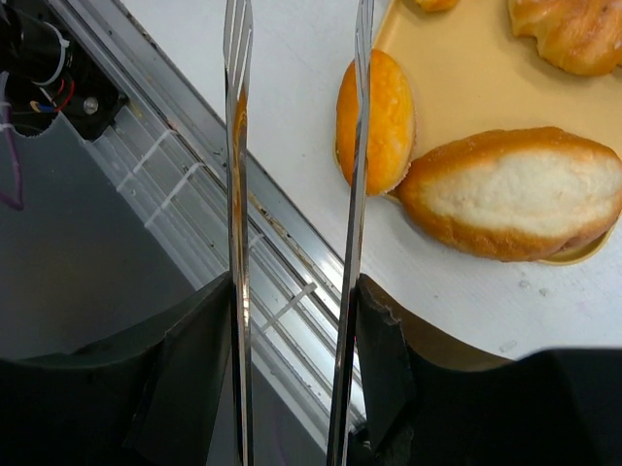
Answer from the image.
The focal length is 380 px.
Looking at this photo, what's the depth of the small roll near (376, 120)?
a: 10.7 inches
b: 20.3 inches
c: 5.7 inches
a: 10.7 inches

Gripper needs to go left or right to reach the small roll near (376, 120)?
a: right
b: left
a: right

